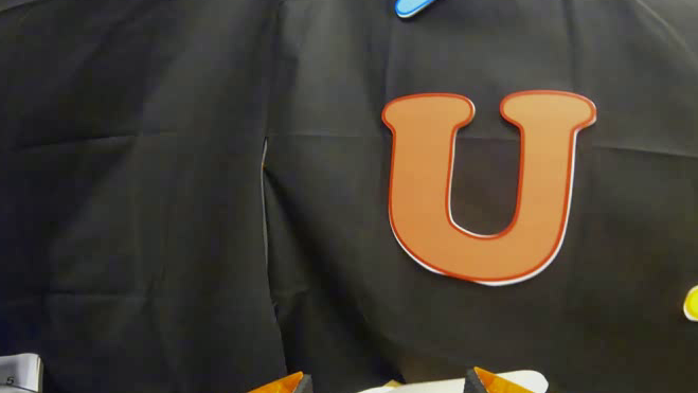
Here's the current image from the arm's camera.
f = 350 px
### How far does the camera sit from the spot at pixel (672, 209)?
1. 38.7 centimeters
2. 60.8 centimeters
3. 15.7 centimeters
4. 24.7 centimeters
4. 24.7 centimeters

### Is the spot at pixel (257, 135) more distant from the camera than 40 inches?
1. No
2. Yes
1. No

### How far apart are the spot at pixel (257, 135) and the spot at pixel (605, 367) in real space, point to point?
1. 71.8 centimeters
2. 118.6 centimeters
1. 71.8 centimeters

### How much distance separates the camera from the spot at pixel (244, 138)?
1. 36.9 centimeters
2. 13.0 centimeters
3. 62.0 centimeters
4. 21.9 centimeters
3. 62.0 centimeters

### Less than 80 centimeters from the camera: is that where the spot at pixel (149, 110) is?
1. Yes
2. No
1. Yes

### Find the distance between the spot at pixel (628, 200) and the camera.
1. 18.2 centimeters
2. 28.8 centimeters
2. 28.8 centimeters

